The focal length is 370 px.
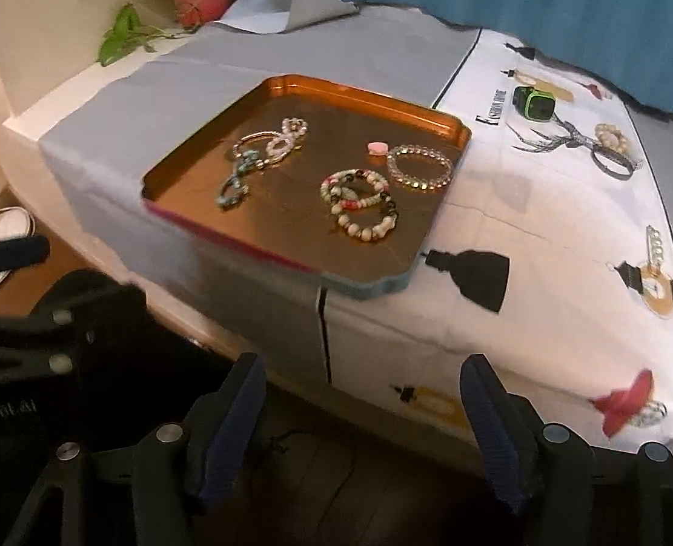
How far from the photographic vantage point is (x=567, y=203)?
309 mm

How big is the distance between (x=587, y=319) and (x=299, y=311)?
0.737 ft

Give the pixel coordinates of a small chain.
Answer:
[656,246]

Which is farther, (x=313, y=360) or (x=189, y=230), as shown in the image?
(x=313, y=360)

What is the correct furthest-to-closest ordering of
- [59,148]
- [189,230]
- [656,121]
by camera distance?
1. [656,121]
2. [59,148]
3. [189,230]

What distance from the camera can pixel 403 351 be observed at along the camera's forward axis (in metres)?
0.265

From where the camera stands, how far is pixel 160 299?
657 mm

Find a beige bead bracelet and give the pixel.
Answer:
(612, 135)

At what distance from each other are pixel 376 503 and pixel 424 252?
0.551 metres

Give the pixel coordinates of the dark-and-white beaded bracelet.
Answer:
(369,216)

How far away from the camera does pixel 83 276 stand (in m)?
0.278

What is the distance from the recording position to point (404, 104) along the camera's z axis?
381 mm

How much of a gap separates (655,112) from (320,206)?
2.427ft

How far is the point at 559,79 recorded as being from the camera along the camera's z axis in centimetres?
51.5

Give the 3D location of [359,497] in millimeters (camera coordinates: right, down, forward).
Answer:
(36, 419, 604)

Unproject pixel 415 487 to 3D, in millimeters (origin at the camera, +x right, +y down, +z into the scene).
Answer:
(142, 408, 611)

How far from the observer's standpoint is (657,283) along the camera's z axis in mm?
250

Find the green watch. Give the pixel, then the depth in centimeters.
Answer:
(535, 105), 38.9 centimeters

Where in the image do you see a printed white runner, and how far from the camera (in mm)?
(560, 237), 282 mm

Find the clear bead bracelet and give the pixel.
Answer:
[418,167]

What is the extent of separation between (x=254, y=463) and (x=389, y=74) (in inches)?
27.84

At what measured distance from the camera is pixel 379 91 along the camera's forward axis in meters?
0.428

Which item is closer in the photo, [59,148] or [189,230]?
[189,230]
